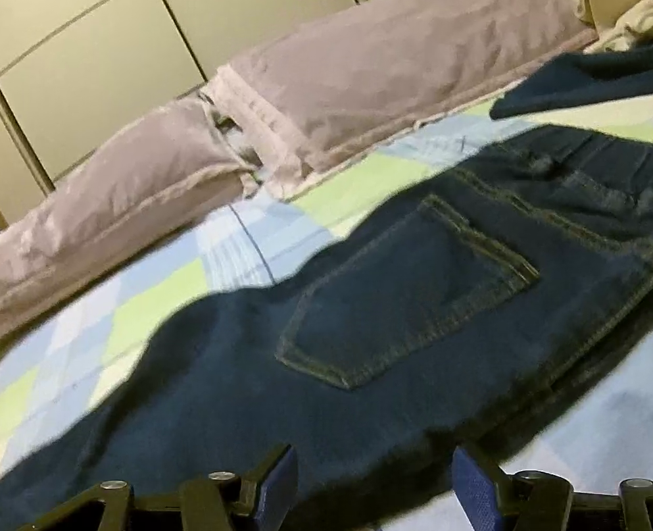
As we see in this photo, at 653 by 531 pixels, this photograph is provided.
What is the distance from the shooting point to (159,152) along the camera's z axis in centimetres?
82.4

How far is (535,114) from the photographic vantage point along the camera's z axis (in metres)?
0.566

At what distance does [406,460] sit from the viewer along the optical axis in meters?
0.177

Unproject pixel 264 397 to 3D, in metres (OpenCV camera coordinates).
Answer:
(-0.033, 0.067, 0.248)

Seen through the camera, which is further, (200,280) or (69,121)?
(69,121)

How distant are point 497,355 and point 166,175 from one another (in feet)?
2.334

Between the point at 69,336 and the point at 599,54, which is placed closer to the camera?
the point at 599,54

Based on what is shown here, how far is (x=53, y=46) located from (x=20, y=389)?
1.942 meters

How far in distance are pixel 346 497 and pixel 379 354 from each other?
7.9 cm

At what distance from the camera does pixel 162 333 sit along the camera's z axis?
1.102 feet

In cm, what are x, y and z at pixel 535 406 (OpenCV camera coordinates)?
(8.4, 5.5, 18.0)

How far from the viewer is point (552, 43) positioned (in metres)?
0.769

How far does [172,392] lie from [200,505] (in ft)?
0.745

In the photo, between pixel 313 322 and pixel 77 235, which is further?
pixel 77 235

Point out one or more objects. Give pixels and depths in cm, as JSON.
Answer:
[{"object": "checked bedsheet", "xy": [63, 341], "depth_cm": 65.8}]

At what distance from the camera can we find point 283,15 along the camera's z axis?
6.960ft

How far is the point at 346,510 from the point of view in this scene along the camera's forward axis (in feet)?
0.578

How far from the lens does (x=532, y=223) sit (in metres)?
0.264
